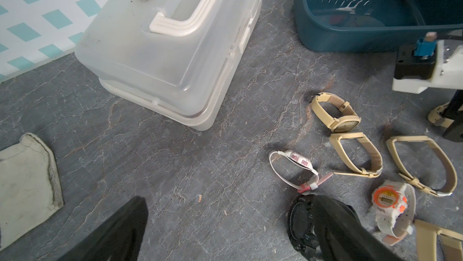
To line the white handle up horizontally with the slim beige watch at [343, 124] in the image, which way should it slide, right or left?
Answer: right
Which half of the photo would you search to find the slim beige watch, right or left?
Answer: right
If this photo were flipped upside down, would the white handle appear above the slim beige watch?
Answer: no
